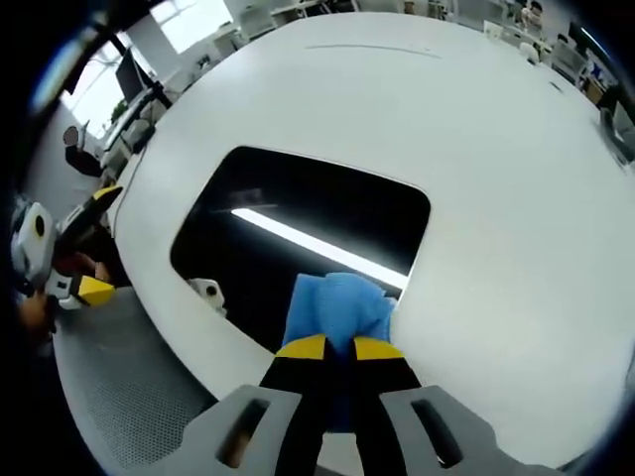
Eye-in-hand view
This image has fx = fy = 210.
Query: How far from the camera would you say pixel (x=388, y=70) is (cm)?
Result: 22.9 cm
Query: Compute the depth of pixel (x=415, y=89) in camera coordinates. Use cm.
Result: 20.2 cm
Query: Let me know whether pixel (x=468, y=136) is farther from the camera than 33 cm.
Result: Nope
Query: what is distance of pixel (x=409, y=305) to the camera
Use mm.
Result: 131 mm
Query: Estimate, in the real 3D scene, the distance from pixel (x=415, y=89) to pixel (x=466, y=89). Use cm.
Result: 9.0 cm
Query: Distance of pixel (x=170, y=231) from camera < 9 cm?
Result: Nope
